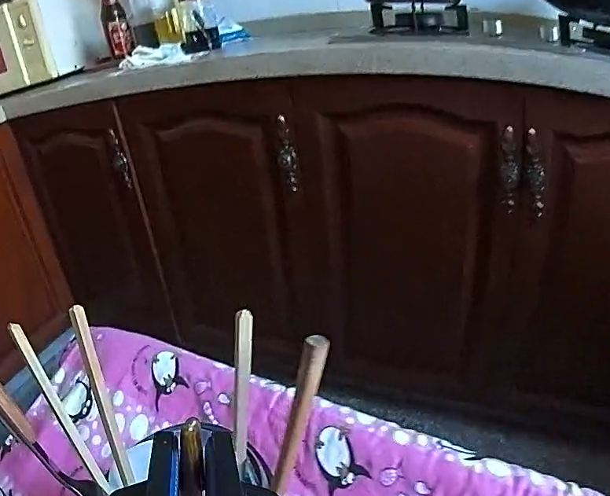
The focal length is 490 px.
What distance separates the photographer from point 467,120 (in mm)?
748

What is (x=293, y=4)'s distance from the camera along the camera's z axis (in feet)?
4.187

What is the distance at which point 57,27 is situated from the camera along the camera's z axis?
120.3 centimetres

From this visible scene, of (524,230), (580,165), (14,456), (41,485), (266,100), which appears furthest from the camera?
(266,100)

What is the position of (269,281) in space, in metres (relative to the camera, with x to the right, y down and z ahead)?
(-0.079, 0.075, 1.069)

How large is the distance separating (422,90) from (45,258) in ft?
3.616

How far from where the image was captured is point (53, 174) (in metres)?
1.138

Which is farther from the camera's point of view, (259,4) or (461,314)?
(259,4)

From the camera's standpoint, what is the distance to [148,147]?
99.7 cm

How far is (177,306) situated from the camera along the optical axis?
1.218 meters

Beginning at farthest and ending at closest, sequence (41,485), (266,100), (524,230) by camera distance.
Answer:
(266,100), (524,230), (41,485)

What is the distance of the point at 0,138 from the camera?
1.077m

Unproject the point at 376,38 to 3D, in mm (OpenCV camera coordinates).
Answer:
(148, -380, 824)

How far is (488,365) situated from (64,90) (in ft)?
3.619

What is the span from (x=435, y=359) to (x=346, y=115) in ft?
1.745

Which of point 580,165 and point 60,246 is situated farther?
point 60,246

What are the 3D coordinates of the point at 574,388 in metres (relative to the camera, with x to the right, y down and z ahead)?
(0.586, 0.258, 0.883)

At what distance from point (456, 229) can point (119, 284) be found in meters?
0.901

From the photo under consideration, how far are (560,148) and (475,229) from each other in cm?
21.6

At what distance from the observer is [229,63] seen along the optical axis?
824 millimetres

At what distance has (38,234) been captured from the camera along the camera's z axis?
4.012ft

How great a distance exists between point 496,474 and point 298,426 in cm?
21.3

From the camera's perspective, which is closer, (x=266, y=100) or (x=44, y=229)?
(x=266, y=100)
